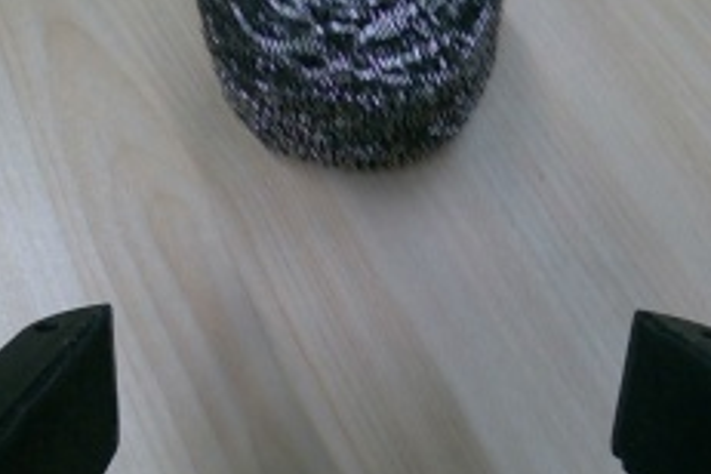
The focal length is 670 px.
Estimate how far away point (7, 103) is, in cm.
15.4
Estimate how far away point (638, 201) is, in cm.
14.8
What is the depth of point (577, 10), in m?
0.157
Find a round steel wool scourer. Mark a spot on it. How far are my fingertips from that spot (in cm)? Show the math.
Where the fingertips would meet: pixel (353, 331), depth ~ 11.2 cm
Round steel wool scourer: pixel (349, 7), depth ~ 11.4 cm
Forward = object depth - fingertip depth = 11.4 - 11.2 = 0.2 cm
Right of the fingertips ~ 0.0 cm
Down from the fingertips ~ -5.5 cm
Total distance = sqrt(forward**2 + right**2 + down**2) = sqrt(0.2**2 + 0.0**2 + (-5.5)**2) = 5.5 cm
